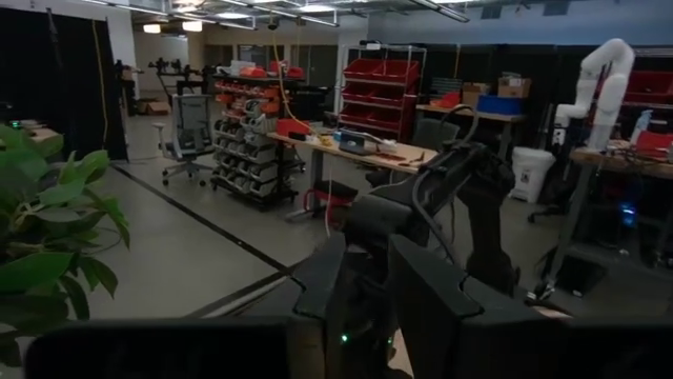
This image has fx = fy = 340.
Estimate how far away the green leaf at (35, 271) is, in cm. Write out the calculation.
True span ≈ 2.1 cm
Opposite edges: (30, 254), (39, 285)
Span in the image = √((39 − 30)² + (285 − 254)²) = 32 px
Distance = focal length × true span / span in the image = 340 × 2.1 / 32 = 22.3 cm
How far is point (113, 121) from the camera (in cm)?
363.0
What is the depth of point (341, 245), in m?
0.093
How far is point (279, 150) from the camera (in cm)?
334.3
